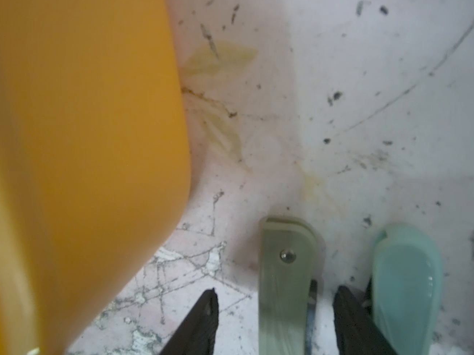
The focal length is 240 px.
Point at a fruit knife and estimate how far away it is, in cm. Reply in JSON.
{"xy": [284, 308], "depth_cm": 9.4}
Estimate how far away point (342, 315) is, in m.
0.087
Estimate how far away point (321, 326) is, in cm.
10.1
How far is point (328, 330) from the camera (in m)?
0.101
